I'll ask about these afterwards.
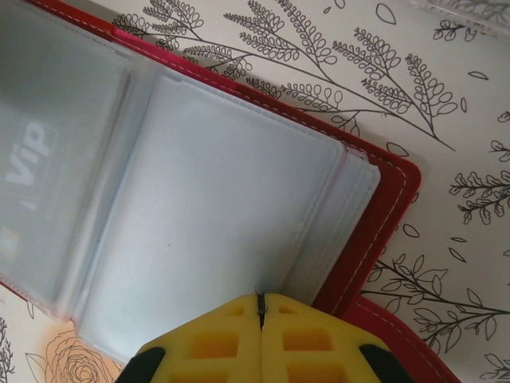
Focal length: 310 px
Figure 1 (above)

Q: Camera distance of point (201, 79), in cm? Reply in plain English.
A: Looks like 9.5 centimetres.
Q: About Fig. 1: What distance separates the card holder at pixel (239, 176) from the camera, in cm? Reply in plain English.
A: About 8.7 centimetres from the camera.
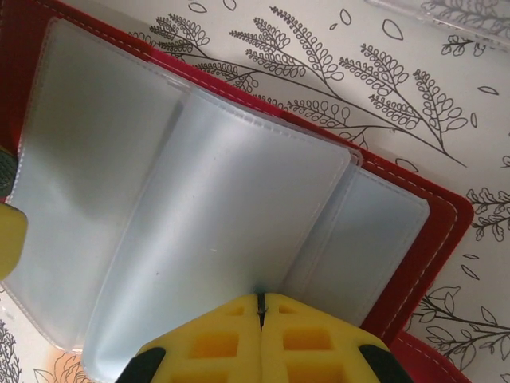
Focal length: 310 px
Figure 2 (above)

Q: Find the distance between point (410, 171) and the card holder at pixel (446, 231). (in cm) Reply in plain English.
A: Just about 1.9 centimetres.
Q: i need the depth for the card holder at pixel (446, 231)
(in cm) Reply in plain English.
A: Close to 8.3 centimetres.
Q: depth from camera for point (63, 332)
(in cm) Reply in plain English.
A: The depth is 11.4 centimetres.
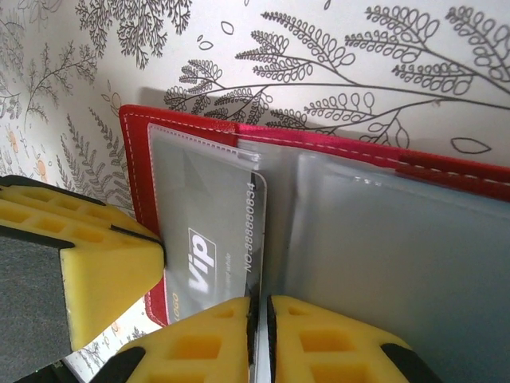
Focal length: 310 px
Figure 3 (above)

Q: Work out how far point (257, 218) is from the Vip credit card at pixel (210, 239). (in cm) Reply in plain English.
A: I get 2.4 centimetres.
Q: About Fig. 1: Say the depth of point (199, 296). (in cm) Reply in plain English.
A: 9.5 centimetres from the camera.
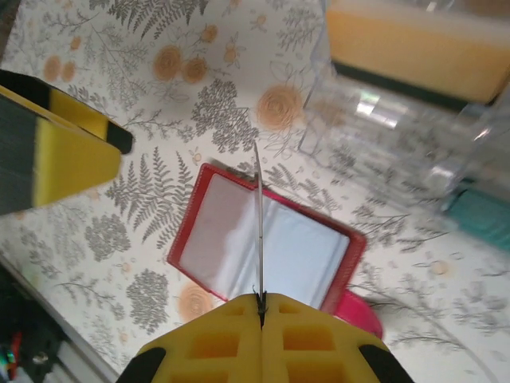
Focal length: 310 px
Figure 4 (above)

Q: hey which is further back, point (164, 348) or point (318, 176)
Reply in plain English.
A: That would be point (318, 176).
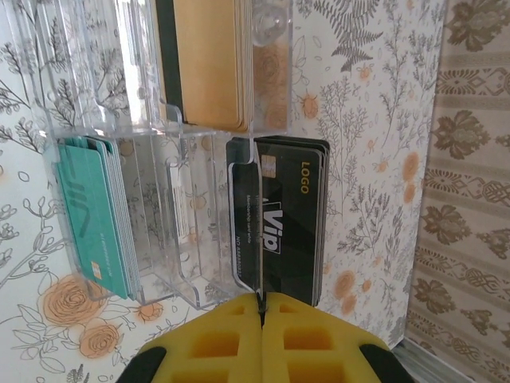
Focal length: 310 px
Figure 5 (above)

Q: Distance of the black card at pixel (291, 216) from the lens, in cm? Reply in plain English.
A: Somewhere near 15.5 centimetres.
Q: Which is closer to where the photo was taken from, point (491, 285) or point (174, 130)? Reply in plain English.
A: Point (174, 130), by the look of it.
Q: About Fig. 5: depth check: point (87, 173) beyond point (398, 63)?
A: No.
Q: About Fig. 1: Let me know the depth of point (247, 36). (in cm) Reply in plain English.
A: Estimated at 9.3 centimetres.
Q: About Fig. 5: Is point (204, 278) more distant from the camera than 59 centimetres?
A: No.
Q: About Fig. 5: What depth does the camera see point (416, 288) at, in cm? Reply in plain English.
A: 56.2 centimetres, roughly.
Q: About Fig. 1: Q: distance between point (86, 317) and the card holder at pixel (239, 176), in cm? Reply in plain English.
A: I'd say 7.4 centimetres.
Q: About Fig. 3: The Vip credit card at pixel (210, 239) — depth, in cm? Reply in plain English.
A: About 10.1 centimetres.
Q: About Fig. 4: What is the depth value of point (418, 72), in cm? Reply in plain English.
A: Maybe 15.6 centimetres.
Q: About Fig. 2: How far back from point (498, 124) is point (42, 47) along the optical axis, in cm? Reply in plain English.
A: Close to 2.3 centimetres.
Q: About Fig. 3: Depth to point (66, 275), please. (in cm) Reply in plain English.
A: Close to 9.4 centimetres.
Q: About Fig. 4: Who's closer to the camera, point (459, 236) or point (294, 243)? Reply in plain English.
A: Point (459, 236) is nearer.
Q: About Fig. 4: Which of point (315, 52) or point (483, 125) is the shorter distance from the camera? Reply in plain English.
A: The closer one is point (483, 125).
